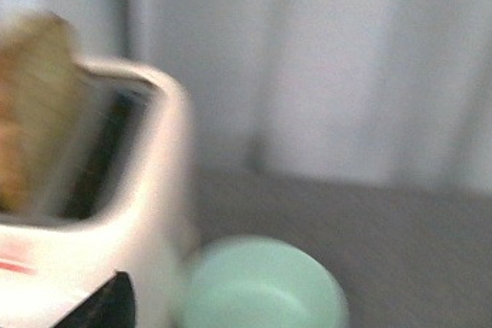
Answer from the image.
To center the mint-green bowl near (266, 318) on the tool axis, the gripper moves 16 mm to the left and 252 mm down.
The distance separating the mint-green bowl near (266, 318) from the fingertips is 359 mm.
